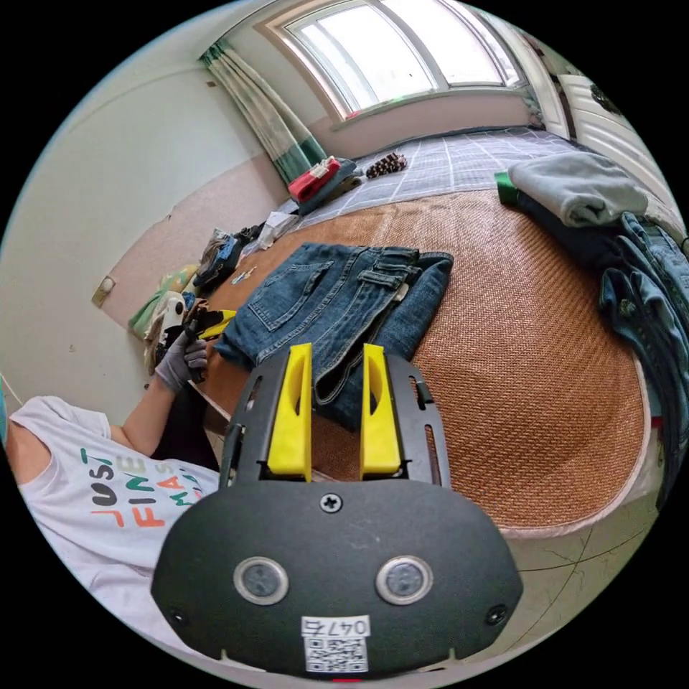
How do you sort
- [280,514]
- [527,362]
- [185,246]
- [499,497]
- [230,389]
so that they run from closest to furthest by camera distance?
[280,514], [499,497], [527,362], [230,389], [185,246]

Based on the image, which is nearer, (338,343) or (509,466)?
(509,466)

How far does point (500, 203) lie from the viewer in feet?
1.125

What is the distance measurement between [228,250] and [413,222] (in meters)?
1.078

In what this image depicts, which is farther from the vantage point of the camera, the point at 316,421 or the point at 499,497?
the point at 316,421

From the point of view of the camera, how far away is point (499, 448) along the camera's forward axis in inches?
6.51

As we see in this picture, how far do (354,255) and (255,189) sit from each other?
2.265 meters

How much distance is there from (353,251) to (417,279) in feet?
0.459

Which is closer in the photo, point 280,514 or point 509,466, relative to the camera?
point 280,514

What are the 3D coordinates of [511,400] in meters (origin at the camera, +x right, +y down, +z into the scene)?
(0.184, 0.051, 0.179)

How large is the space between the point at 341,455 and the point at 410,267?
0.943ft

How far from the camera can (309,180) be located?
2.643 ft

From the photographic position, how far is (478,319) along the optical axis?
248mm

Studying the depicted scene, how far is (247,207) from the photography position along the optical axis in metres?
1.627

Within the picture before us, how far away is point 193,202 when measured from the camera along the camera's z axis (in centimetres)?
119.3

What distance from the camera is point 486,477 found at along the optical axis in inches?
6.22

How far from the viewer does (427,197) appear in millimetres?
510

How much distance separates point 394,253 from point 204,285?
1.231 metres

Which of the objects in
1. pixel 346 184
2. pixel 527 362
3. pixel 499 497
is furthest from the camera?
pixel 346 184

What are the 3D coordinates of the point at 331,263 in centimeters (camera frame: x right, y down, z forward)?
(-2.9, -18.3, 38.2)

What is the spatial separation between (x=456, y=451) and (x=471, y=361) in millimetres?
109

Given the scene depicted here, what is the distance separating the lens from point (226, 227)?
4.982ft

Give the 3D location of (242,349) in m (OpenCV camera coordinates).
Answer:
(-0.197, -0.011, 0.358)
